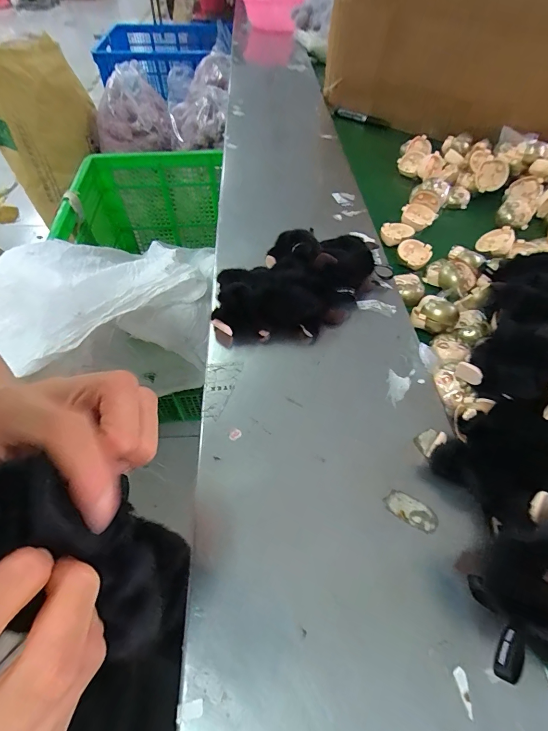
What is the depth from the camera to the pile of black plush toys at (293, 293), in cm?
43.0
